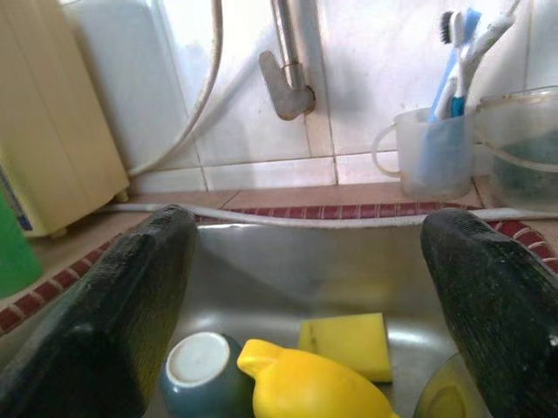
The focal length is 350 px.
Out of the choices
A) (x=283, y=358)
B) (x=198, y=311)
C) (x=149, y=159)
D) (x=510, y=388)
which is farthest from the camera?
(x=149, y=159)

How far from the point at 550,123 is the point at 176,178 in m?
0.43

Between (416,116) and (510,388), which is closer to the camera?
(510,388)

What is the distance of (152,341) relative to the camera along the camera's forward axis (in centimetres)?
7.0

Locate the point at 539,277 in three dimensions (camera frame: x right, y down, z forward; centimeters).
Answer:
(4.8, 1.3, 6.4)

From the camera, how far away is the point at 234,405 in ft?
0.93

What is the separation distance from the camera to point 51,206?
39.0cm

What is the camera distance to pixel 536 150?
0.833ft

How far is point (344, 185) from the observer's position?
42.2 centimetres

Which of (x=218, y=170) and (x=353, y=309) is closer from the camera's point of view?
(x=353, y=309)

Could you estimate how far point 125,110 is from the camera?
490 mm

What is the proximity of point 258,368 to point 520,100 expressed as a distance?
0.28 metres

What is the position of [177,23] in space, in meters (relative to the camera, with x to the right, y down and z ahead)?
(-0.122, -0.218, 0.422)

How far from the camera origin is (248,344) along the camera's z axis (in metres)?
0.29

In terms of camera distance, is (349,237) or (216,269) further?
(216,269)

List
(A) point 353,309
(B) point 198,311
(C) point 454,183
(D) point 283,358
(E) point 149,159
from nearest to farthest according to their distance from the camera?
(D) point 283,358 → (C) point 454,183 → (A) point 353,309 → (B) point 198,311 → (E) point 149,159

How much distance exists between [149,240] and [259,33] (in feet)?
1.23

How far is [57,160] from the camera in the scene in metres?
0.40

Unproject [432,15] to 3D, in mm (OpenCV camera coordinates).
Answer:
(147, -180, 332)

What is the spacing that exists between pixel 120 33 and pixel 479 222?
497 millimetres

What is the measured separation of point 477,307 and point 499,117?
24.9 centimetres

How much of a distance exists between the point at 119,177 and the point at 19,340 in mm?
253

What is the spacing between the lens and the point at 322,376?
244mm
